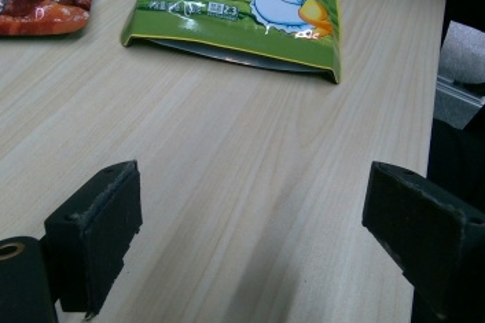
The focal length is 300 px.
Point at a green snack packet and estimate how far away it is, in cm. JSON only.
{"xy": [272, 32], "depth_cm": 17.9}
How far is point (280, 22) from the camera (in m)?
0.182
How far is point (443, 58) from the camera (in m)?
1.209
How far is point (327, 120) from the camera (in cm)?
17.1
